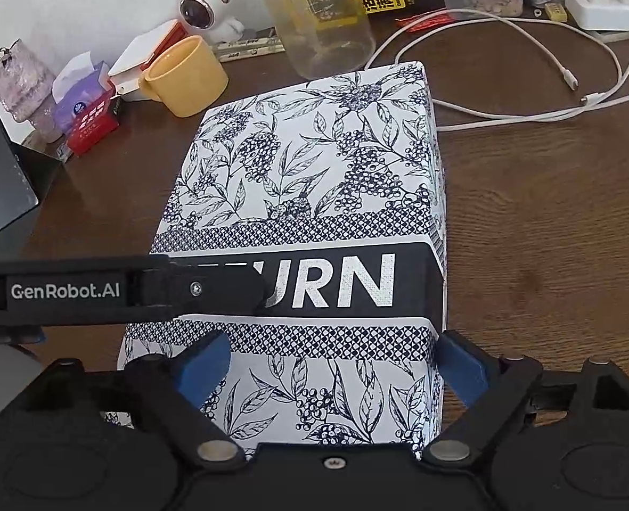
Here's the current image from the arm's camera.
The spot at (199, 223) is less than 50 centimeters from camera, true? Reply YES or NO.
YES
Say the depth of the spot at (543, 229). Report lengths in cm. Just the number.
23.4
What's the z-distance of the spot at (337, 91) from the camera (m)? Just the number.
0.209
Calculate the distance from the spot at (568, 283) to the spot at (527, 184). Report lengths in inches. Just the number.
3.2
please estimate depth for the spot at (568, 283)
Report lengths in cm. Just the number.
21.1
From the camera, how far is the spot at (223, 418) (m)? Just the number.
0.147
